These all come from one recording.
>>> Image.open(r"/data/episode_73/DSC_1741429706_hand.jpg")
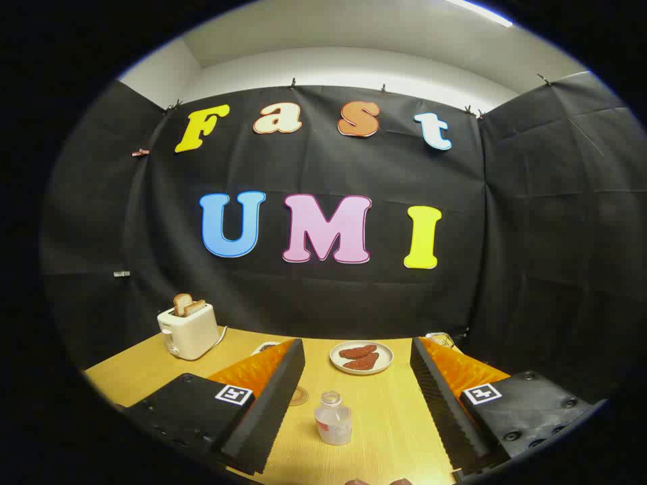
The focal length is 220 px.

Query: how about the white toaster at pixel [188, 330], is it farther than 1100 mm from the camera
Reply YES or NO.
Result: NO
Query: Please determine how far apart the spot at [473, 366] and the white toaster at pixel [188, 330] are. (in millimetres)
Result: ~712 mm
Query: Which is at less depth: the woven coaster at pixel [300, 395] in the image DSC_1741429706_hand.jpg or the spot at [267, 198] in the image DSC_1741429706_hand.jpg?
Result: the woven coaster at pixel [300, 395] in the image DSC_1741429706_hand.jpg
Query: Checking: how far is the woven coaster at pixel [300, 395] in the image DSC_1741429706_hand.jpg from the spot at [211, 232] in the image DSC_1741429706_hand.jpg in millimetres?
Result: ~811 mm
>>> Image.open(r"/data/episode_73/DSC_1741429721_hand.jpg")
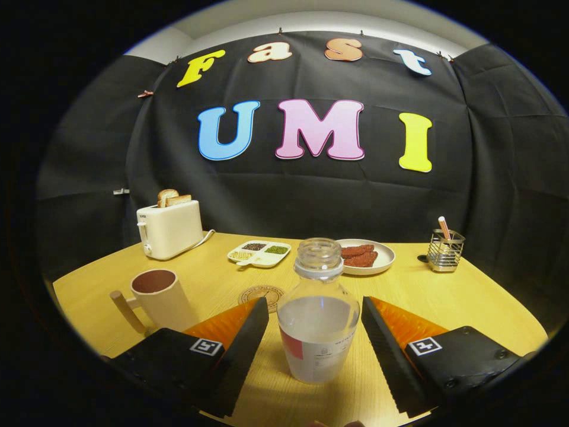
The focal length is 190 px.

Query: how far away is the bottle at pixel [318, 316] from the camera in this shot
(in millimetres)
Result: ~105 mm
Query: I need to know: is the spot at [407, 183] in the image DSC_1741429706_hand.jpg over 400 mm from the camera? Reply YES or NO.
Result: YES
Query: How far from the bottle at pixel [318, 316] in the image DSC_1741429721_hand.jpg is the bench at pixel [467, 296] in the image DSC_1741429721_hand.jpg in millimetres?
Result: ~366 mm
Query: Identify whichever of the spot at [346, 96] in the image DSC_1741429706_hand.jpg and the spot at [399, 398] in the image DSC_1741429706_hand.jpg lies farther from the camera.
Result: the spot at [346, 96] in the image DSC_1741429706_hand.jpg
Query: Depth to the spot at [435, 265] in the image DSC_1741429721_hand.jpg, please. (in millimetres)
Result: ~346 mm
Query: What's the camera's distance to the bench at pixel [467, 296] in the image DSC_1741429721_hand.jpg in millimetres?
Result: ~214 mm
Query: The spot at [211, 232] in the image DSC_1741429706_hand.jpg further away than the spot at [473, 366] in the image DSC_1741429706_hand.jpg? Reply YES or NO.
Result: YES
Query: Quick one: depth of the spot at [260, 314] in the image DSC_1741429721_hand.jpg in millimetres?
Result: ~124 mm
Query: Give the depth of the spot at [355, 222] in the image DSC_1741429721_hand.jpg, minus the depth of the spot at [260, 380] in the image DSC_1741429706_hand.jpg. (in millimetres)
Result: 627 mm
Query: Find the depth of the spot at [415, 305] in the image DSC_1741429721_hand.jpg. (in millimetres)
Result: ~245 mm
